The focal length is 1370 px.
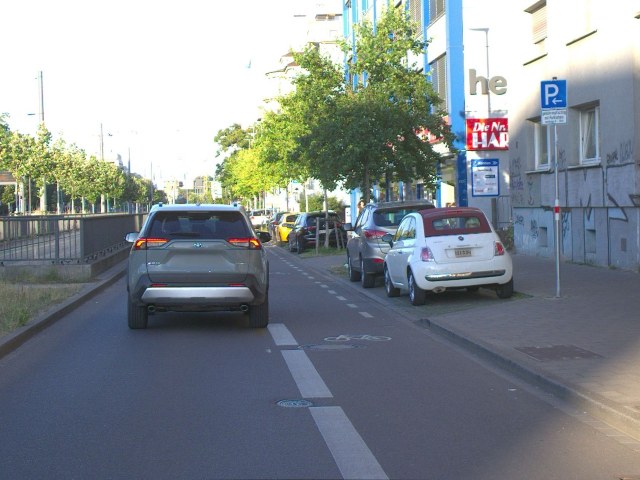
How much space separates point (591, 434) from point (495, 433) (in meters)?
0.65

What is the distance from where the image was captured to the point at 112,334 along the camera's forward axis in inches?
682

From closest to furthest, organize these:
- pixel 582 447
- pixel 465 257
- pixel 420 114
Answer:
1. pixel 582 447
2. pixel 465 257
3. pixel 420 114

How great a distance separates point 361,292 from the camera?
25.7m

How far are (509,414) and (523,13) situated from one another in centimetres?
2708

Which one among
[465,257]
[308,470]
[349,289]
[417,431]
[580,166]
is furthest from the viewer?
[580,166]

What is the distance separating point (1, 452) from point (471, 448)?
9.86 feet

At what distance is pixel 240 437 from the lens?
9292 mm

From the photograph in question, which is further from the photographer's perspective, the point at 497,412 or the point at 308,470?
the point at 497,412

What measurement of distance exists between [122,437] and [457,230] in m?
12.8

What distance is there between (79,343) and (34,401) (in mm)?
5068

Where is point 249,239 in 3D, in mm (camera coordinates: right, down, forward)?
(-880, -10, 17045)

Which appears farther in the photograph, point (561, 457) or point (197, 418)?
point (197, 418)

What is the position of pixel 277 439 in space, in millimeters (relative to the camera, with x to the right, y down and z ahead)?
(-290, 1331, 9236)

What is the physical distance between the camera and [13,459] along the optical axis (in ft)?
27.9

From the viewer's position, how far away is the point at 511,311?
18838mm

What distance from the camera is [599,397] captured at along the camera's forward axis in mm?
10376

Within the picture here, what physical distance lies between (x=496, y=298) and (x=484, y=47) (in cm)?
2352

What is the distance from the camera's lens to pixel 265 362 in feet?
45.9

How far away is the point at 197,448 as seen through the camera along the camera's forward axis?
29.3 feet

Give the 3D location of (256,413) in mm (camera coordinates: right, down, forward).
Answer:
(-485, 1313, 10441)

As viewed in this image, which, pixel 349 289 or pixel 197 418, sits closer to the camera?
pixel 197 418

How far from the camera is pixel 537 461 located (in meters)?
8.38
